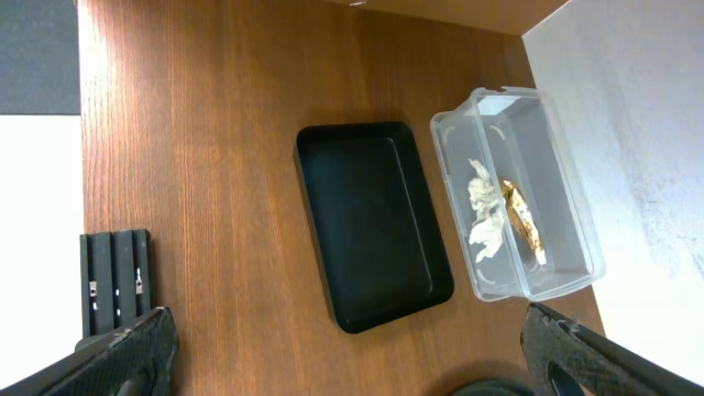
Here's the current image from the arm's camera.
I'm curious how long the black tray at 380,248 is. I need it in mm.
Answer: It measures roughly 282 mm.
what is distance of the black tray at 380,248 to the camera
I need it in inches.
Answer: Roughly 20.5 in from the viewpoint.
